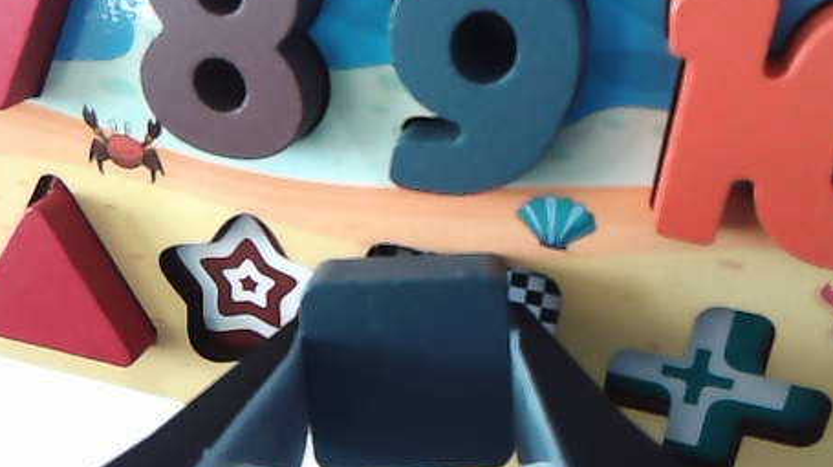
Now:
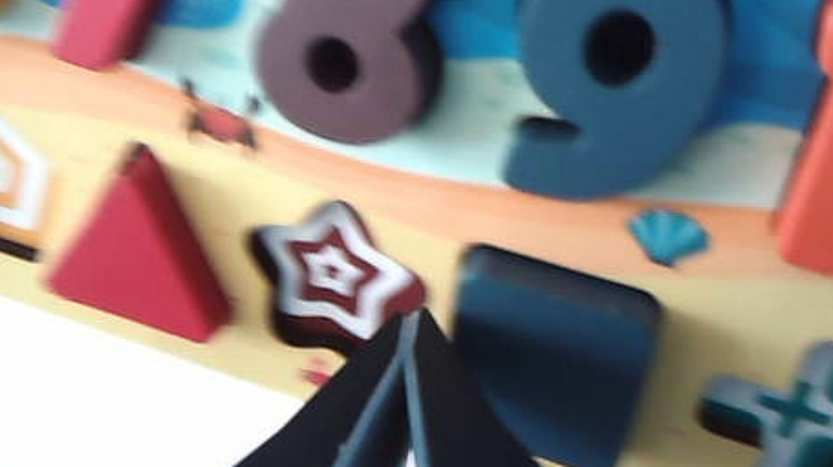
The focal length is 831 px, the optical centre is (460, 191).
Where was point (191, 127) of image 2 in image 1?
[99, 157]
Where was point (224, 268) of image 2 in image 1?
[145, 291]
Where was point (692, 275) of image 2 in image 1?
[584, 256]
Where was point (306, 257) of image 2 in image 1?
[223, 273]
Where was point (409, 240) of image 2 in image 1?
[317, 247]
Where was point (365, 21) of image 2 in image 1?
[246, 40]
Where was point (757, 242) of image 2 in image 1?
[639, 219]
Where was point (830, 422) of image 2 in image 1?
[731, 385]
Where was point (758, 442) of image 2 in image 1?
[667, 411]
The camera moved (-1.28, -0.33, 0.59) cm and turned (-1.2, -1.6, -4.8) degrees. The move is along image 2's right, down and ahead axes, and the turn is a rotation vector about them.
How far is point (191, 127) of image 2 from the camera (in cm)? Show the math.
In image 1: (99, 157)
Lens distortion: small
Without the rotation = (99, 157) rotated by (1.2, 1.6, 4.8) degrees = (131, 111)
Shift in x = 131 - 191 = -60 px
Pixels from centre = 131 - 460 = -329 px
Depth = (focal length * move right - pixels from centre * move ahead) / shift = (831 * (-1.28) - (-329) * 0.59) / (-60) = (-1063.68 - (-194.11)) / (-60) = -869.57 / (-60) = 14.5 cm
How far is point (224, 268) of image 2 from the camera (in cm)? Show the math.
In image 1: (145, 291)
Lens distortion: small
Without the rotation = (145, 291) rotated by (1.2, 1.6, 4.8) degrees = (165, 247)
Shift in x = 165 - 224 = -59 px
Pixels from centre = 165 - 460 = -295 px
Depth = (focal length * move right - pixels from centre * move ahead) / shift = (831 * (-1.28) - (-295) * 0.59) / (-59) = (-1063.68 - (-174.05)) / (-59) = -889.63 / (-59) = 15.1 cm
